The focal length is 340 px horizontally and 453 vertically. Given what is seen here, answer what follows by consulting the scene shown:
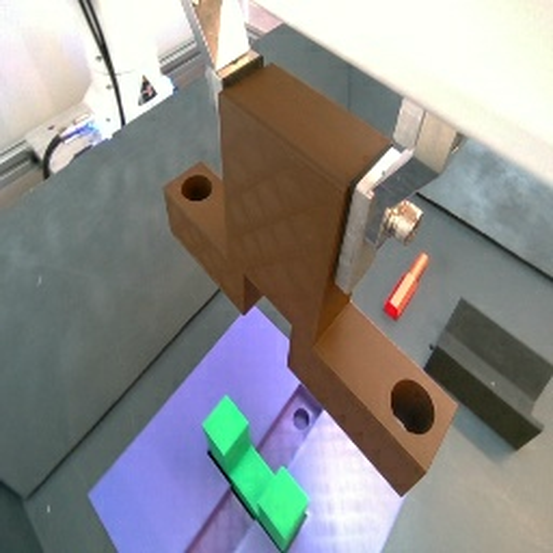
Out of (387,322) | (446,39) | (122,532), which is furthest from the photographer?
(387,322)

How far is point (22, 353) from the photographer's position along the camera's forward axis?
356mm

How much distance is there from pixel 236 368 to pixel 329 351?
23.5 cm

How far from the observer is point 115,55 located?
0.502 meters

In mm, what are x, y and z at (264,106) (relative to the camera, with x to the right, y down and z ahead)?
(-2, -50, 131)

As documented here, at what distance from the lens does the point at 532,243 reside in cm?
51.6

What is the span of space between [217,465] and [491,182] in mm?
528

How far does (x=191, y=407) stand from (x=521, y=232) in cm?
52.7

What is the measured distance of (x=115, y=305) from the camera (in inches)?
16.30

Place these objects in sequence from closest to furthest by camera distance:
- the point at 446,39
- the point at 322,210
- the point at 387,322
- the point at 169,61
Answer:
the point at 446,39 < the point at 322,210 < the point at 387,322 < the point at 169,61

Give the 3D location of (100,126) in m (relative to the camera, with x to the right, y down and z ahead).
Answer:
(-0.284, -0.192, 0.563)

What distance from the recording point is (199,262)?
226mm

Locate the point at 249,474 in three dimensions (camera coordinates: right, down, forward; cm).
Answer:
(-2.0, 14.0, 32.3)

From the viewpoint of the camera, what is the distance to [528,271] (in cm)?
52.0

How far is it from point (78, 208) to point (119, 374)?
0.518ft

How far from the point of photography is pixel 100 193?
0.401 m

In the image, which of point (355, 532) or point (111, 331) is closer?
point (355, 532)

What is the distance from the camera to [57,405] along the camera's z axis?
0.379m

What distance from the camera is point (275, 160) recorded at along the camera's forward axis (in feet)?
0.418

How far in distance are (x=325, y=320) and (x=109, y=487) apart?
11.08 inches

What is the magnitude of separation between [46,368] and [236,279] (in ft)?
0.974

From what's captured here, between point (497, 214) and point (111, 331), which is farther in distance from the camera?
point (497, 214)

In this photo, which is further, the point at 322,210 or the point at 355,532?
the point at 355,532
